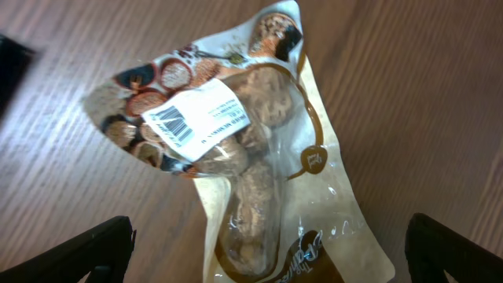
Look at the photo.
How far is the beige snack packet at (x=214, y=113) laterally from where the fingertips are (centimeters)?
left: 2.1 centimeters

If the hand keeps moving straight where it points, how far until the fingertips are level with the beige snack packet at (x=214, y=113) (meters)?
roughly 0.064 meters

